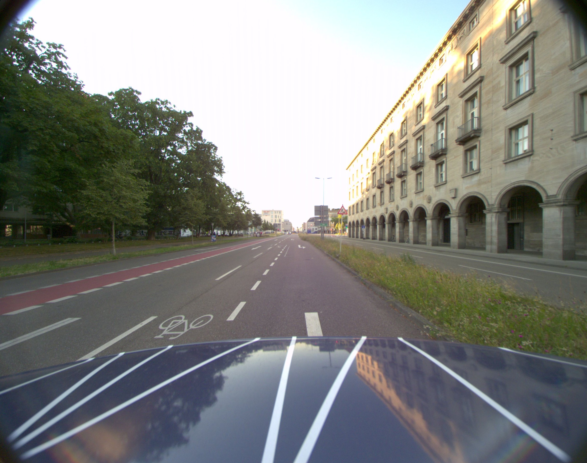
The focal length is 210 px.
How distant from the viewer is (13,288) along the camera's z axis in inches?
275

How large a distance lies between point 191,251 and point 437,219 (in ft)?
83.7

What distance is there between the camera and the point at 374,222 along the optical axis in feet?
133

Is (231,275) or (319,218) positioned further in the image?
(319,218)

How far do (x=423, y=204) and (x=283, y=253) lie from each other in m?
18.4

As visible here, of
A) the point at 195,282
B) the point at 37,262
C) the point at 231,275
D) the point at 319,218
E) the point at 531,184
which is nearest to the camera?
the point at 195,282

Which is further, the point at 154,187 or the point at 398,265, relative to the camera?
the point at 154,187

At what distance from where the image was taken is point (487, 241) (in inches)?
624

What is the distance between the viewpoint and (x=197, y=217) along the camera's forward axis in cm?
2380

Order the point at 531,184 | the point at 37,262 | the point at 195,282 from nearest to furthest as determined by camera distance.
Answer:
the point at 195,282 < the point at 37,262 < the point at 531,184

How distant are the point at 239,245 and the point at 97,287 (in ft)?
64.2

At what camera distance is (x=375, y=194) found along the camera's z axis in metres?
38.5

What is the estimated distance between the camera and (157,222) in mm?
26665

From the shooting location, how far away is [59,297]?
5.73m

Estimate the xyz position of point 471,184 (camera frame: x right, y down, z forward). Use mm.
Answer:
(14824, -4116, 17270)

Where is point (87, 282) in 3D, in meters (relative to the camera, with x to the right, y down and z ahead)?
(-7.54, 1.78, 7.49)

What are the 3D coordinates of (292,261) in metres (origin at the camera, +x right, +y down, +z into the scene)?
(-0.13, 1.55, 11.49)

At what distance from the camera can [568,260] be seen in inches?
448

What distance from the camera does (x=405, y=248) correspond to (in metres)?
22.2

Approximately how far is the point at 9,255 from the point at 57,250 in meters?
2.73

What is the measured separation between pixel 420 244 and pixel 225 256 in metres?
24.0

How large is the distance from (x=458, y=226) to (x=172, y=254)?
2511 cm

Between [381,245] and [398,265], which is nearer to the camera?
[398,265]
